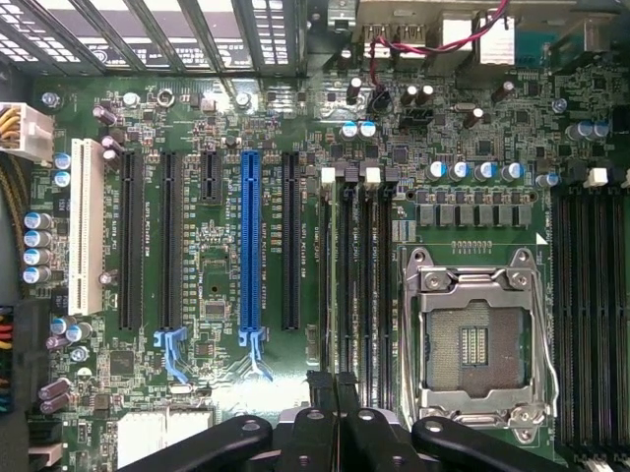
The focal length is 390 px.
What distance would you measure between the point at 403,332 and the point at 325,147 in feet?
0.346

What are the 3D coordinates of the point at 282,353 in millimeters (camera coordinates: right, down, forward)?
(-17, 59, 201)

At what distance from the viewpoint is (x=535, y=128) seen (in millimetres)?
209

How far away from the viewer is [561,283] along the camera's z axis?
20.5 centimetres

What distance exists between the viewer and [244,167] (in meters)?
0.198

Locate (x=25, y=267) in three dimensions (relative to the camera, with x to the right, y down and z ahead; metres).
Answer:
(-0.146, 0.014, 0.193)

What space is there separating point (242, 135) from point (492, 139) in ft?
0.440

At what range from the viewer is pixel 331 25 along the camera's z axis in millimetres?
184

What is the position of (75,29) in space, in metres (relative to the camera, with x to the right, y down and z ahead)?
(-0.102, -0.090, 0.164)

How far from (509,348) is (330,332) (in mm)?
95

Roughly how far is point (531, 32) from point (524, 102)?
3.4 cm

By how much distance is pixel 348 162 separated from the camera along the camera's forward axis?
0.205 meters

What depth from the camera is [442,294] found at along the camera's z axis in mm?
197

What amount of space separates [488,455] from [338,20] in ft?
0.597

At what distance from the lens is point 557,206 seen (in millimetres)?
205

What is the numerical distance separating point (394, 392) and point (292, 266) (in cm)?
8.4

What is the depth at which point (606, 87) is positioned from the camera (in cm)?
21.1

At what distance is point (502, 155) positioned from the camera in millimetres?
208
